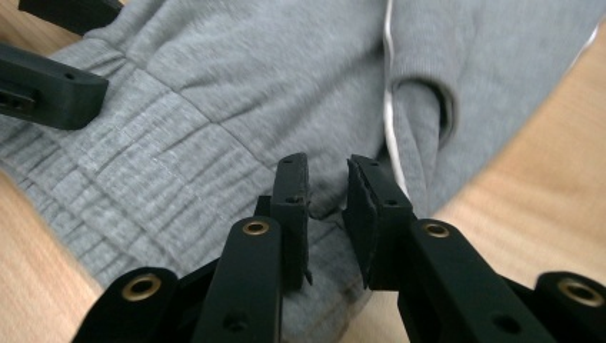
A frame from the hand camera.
* **measured depth of the white drawstring near (389, 107):** 12 cm.
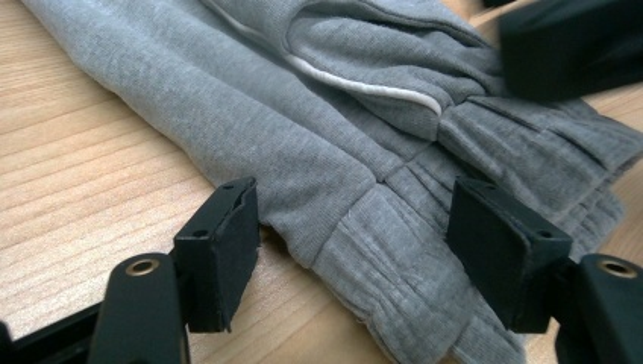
* **measured depth of the ribbed hem near (393, 251):** 9 cm.
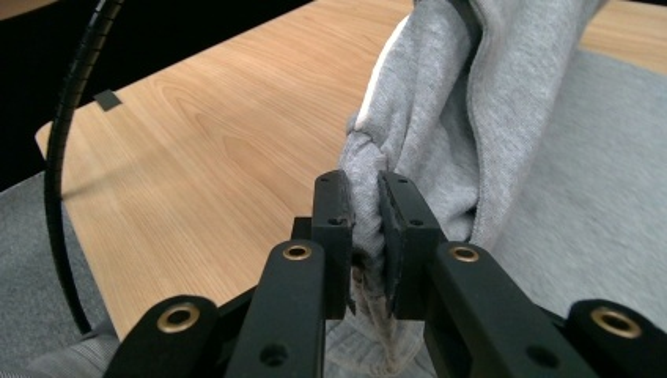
* **measured depth of point (378, 262):** 9 cm.
